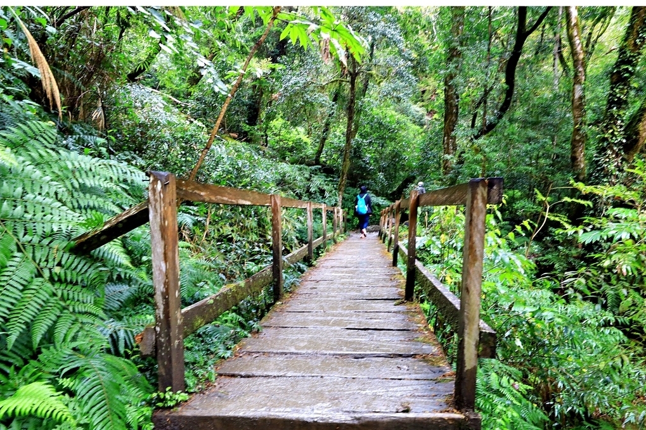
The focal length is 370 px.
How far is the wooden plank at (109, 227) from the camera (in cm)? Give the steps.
Edge pixels: (70, 251), (148, 210)
Real size ≈ 44.7 cm
Size in pixels = √((148 − 70)² + (251 − 210)²) = 88 px
Distance = focal length × real size / size in pixels = 370 × 44.7 / 88 = 187.9 cm
